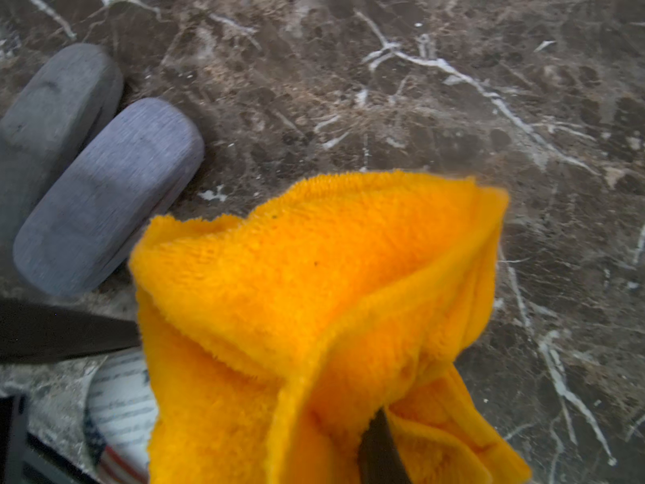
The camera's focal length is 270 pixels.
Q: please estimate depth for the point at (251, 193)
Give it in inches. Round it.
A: 9 inches.
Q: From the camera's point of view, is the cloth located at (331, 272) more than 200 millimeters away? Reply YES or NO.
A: NO.
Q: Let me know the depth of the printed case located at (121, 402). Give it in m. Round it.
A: 0.12 meters.
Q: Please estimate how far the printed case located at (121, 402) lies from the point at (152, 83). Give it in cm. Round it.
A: 25 centimeters.
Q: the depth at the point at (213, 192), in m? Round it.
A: 0.23 meters.
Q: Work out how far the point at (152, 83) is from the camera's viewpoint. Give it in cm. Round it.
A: 25 centimeters.
